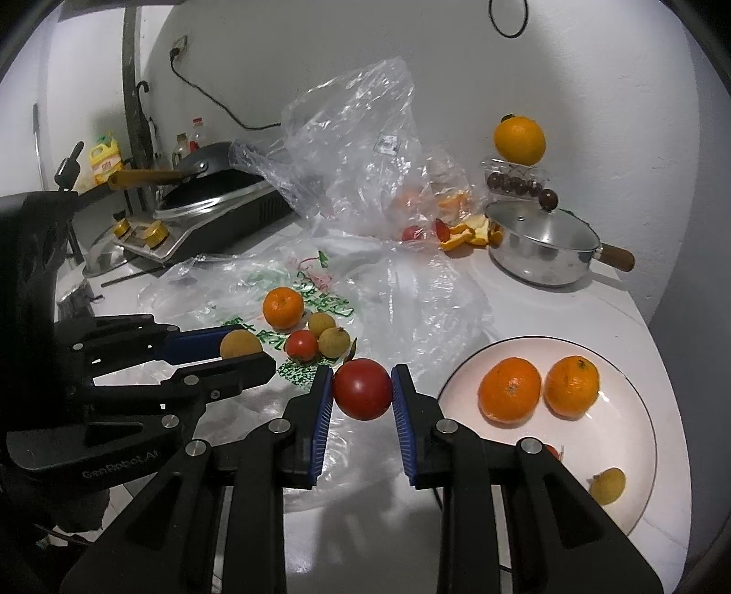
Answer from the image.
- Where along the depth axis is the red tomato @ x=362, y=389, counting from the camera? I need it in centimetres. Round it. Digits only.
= 11
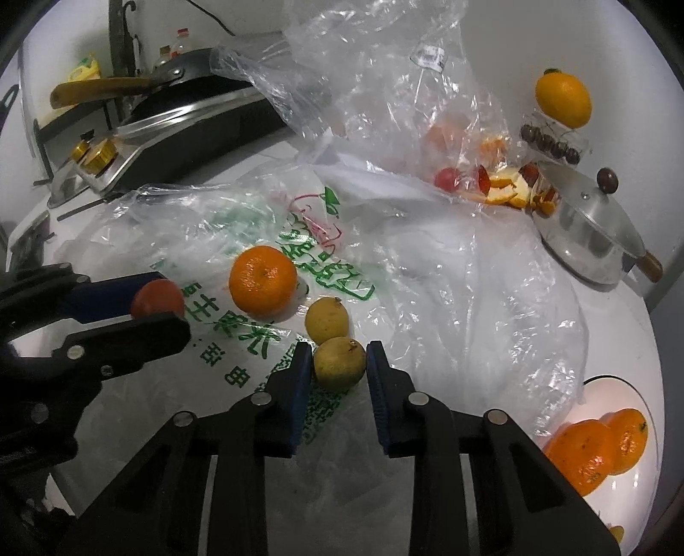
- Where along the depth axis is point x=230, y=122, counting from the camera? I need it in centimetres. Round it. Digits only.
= 27
